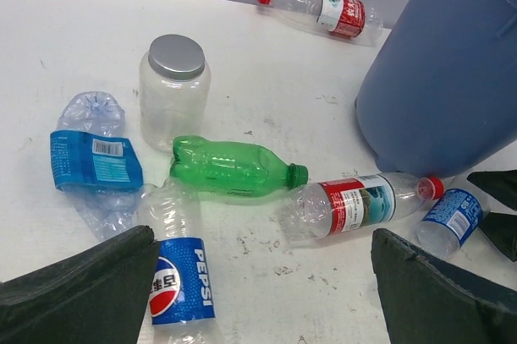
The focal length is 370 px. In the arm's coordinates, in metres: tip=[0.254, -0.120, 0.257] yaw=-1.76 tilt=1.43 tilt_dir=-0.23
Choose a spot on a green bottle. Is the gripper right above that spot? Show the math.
Green bottle: pixel (228, 167)
Where the gripper would land: (199, 325)
Gap right in the image: about 0.011 m
Gap up in the image: about 0.166 m
Image right, in the arm's axes = (cos(yaw), sin(yaw)) = (cos(-1.76), sin(-1.76)) = (-0.188, -0.982)
Image up, in the arm's axes = (-sin(yaw), cos(yaw)) = (0.982, -0.188)
Move = gap right * image right + gap up * image up = 0.011 * (-0.188, -0.982) + 0.166 * (0.982, -0.188) = (0.161, -0.042) m
New position = tip + move = (0.254, -0.120) + (0.161, -0.042) = (0.415, -0.162) m
Distance to move = sqrt(0.161^2 + (-0.042)^2) = 0.166 m
Lined up (within 0.02 m)? 0.166 >= 0.02, so no
